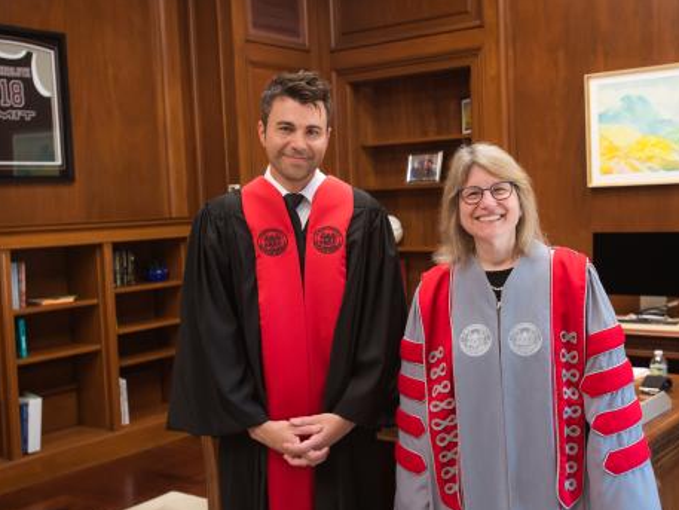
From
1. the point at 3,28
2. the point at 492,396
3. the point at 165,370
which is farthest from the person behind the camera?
the point at 165,370

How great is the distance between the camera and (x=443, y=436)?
2176mm

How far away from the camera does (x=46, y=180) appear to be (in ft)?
17.2

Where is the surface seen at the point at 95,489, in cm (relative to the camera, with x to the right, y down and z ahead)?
(-131, 126, 475)

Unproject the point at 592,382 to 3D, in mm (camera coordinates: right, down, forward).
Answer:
(587, 297, 2020)

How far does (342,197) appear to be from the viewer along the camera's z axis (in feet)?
8.06

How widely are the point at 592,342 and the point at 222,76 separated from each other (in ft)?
14.1

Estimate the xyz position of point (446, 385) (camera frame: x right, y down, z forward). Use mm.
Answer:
(264, 322, 2155)

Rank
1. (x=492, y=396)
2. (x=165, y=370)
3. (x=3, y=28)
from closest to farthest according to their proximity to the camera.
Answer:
1. (x=492, y=396)
2. (x=3, y=28)
3. (x=165, y=370)

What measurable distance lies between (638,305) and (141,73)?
347 centimetres

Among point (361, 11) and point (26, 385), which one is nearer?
point (26, 385)

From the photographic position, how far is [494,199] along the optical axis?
6.76 ft

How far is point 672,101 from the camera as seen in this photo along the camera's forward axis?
16.4 ft

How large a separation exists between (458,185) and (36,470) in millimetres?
3681

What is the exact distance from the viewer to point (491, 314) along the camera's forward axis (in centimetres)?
210

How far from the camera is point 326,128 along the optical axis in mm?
2395

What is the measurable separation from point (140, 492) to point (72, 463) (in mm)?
658

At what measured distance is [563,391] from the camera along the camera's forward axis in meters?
2.05

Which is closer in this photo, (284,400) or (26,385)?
(284,400)

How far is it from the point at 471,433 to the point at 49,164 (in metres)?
3.87

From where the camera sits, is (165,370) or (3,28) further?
(165,370)

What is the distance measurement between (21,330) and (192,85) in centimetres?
205

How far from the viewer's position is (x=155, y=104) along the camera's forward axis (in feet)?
19.3
